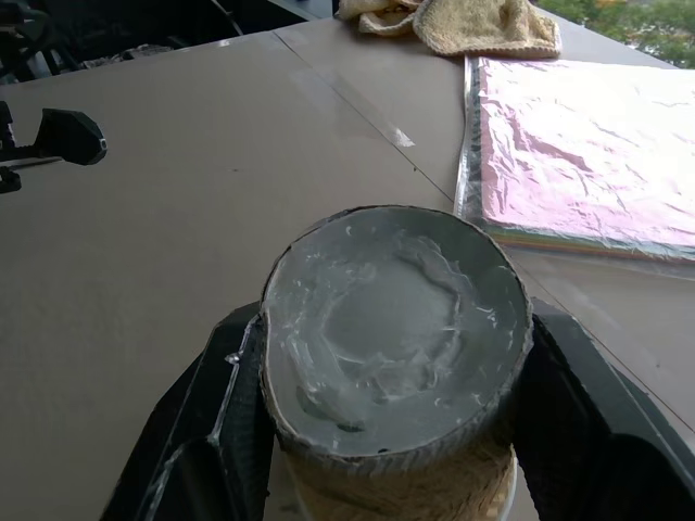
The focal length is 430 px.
the depth at point 405,129 (cm)? Leave out the unit.
Answer:
41.3
Which sits in front relative to the camera, point 532,173 or point 450,344?
Answer:
point 450,344
How far are point 657,202 and point 405,129 from each other (cm)? Leave out the unit.
Answer:
21.5
